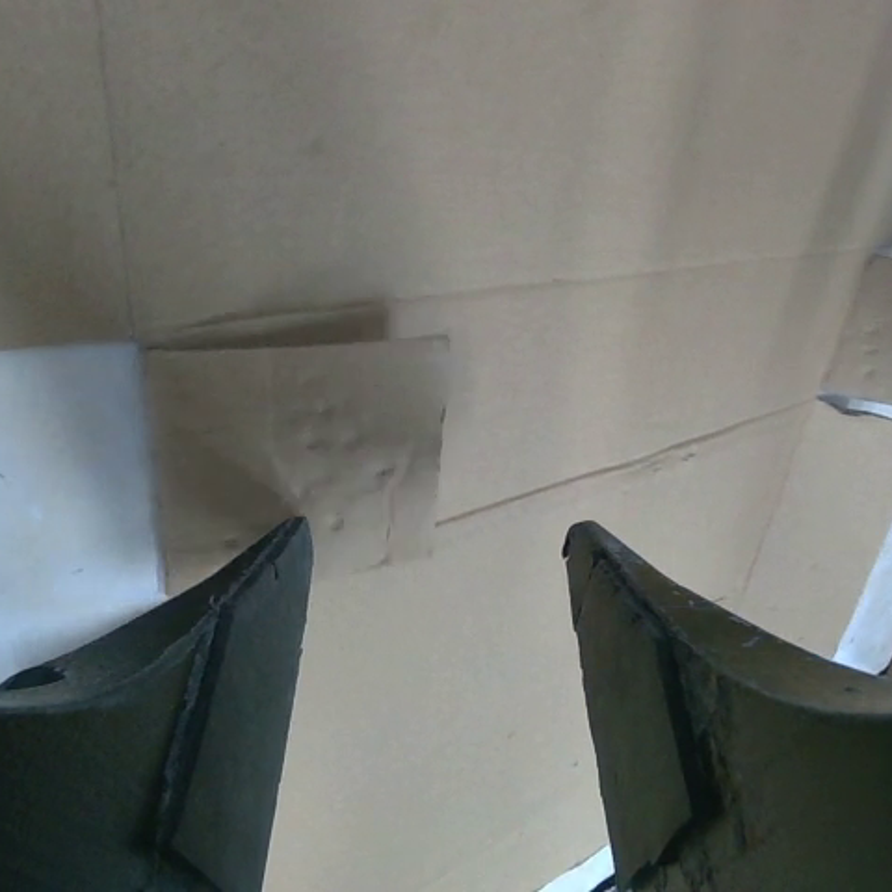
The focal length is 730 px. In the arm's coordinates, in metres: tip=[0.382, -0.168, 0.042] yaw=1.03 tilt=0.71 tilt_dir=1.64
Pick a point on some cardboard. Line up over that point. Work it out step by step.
Cardboard: at (324, 435)
Where the gripper would land: (375, 480)
Error right in the image ≈ -0.012 m
Error up in the image ≈ 0.016 m
Image right, in the arm's axes = (cos(yaw), sin(yaw)) = (cos(1.03), sin(1.03)) = (0.515, 0.857)
Image up, in the arm's axes = (-sin(yaw), cos(yaw)) = (-0.857, 0.515)
Move = error right × image right + error up × image up = -0.012 × (0.515, 0.857) + 0.016 × (-0.857, 0.515) = (-0.020, -0.002) m
New position = tip + move = (0.382, -0.168) + (-0.020, -0.002) = (0.362, -0.170) m
Distance to move = √((-0.020)² + (-0.002)²) = 0.02010 m
Lined up before moving (within 0.02 m)? 0.02010 ≥ 0.02, so no
